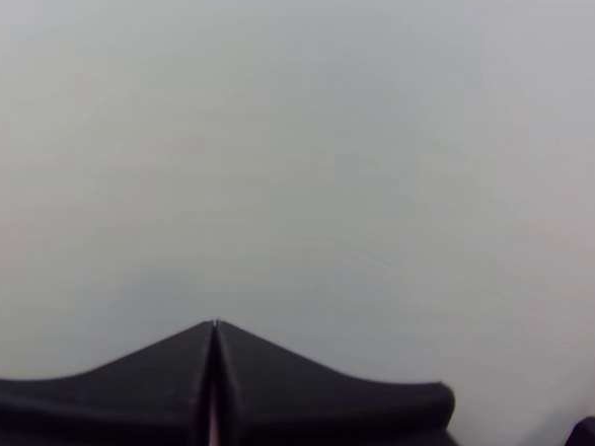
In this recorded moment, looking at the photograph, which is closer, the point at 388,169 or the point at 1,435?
the point at 1,435

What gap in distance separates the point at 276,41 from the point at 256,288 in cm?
18.7

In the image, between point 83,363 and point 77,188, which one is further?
point 83,363

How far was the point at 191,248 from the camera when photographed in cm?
25.1

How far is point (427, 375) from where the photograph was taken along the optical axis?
1.102 feet

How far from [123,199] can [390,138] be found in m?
0.21

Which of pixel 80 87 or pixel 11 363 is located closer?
pixel 80 87

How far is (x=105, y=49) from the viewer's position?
201 millimetres

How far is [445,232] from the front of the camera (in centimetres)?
29.5

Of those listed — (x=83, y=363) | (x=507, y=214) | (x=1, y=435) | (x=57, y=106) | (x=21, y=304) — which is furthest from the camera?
(x=507, y=214)

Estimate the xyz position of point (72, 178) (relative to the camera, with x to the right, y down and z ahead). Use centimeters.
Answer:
(-16.3, -3.5, 21.7)

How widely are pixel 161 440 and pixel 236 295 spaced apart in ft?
0.78

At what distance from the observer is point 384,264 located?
0.948 feet

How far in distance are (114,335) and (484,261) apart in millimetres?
351

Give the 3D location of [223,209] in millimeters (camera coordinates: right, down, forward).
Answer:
(-53, -10, 249)

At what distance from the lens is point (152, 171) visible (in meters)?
0.23

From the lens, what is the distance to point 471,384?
1.180 feet

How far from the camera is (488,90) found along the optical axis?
269 mm

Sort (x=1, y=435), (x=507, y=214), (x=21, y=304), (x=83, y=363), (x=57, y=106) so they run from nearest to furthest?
(x=1, y=435) → (x=57, y=106) → (x=21, y=304) → (x=83, y=363) → (x=507, y=214)

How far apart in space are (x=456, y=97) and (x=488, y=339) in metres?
0.26

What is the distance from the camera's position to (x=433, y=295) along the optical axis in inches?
12.18

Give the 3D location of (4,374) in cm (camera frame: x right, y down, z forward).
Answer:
(-28.7, 15.6, 23.6)

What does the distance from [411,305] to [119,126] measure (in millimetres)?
286
